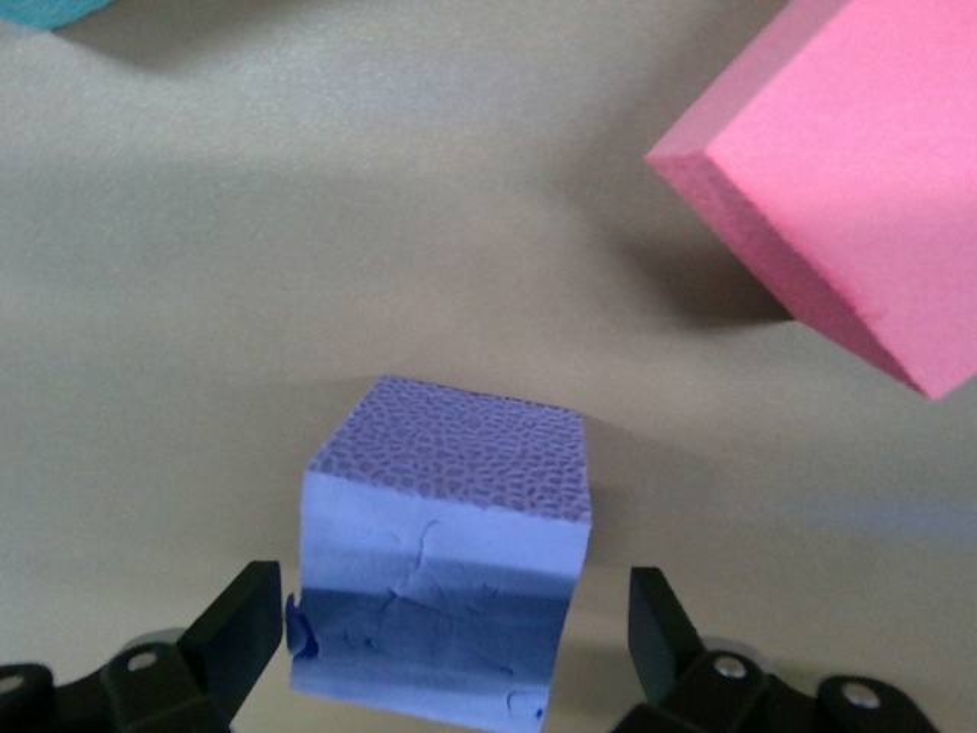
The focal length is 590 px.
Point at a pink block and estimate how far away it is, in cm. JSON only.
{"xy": [826, 156], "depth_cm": 9.0}
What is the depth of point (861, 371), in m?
0.160
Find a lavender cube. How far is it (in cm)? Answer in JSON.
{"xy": [446, 497], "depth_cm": 11.8}
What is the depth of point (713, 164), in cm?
9.3
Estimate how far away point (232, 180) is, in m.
0.158
